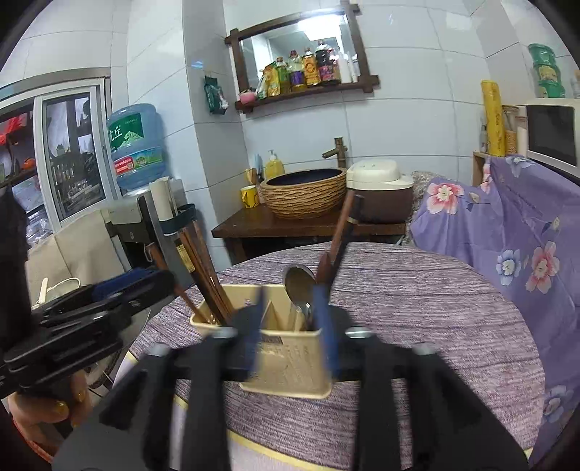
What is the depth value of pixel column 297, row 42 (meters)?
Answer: It's roughly 0.878 meters from the lens.
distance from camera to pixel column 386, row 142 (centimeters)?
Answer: About 98.7 centimeters.
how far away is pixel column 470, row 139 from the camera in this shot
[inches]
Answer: Approximately 31.6 inches.
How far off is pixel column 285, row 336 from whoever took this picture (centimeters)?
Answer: Approximately 17.9 centimeters.
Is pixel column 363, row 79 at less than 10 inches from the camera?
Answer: No.
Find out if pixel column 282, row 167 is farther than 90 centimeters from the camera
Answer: Yes.
